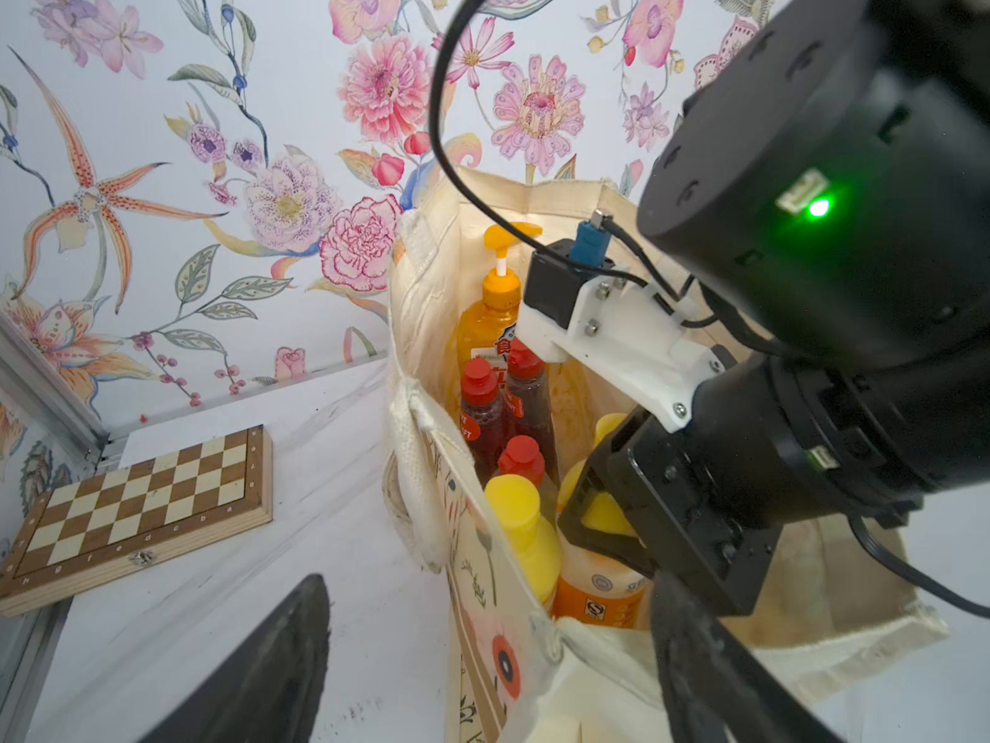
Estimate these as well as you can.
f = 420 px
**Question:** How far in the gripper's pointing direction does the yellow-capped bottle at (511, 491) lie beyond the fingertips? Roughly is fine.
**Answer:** About 11 cm.

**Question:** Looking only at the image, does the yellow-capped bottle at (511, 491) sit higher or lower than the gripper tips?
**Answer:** Higher.

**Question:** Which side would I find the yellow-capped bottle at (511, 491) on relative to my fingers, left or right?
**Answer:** Right.

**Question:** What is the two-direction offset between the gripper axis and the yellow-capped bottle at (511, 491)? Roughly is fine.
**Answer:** Right 1 cm; down 7 cm.

